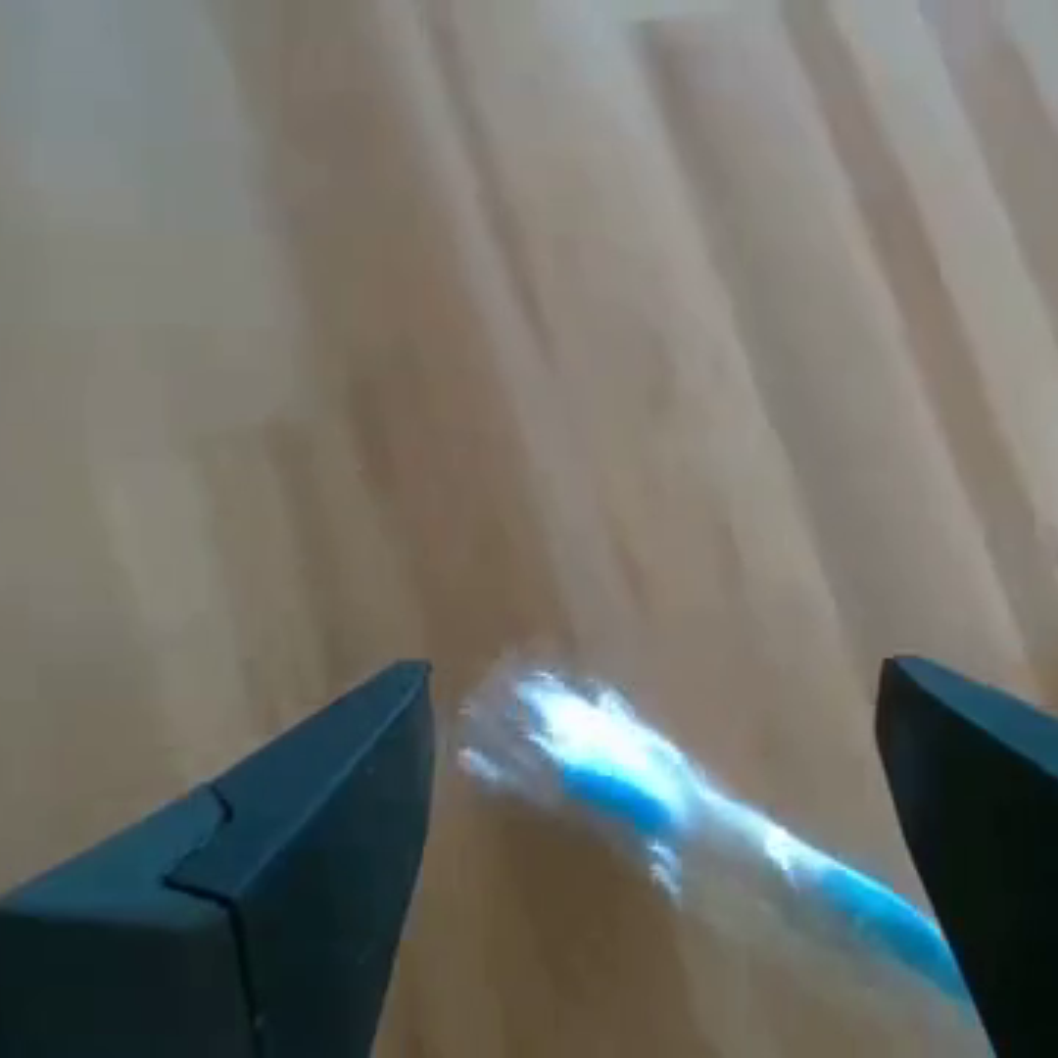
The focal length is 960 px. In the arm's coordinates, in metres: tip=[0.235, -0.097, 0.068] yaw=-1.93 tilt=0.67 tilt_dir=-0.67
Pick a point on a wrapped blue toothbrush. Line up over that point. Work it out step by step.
Wrapped blue toothbrush: pixel (636, 792)
Going straight down, the gripper lands at: (542, 730)
Error right in the image ≈ 0.019 m
Error up in the image ≈ -0.011 m
Image right, in the arm's axes = (cos(yaw), sin(yaw)) = (cos(-1.93), sin(-1.93)) = (-0.352, -0.936)
Image up, in the arm's axes = (-sin(yaw), cos(yaw)) = (0.936, -0.352)
Move = error right × image right + error up × image up = 0.019 × (-0.352, -0.936) + (-0.011) × (0.936, -0.352) = (-0.017, -0.014) m
Goal = tip + move = (0.235, -0.097) + (-0.017, -0.014) = (0.218, -0.111) m
Distance to move = √((-0.017)² + (-0.014)²) = 0.022 m
Lined up before the move (within 0.02 m)? 0.022 ≥ 0.02, so no
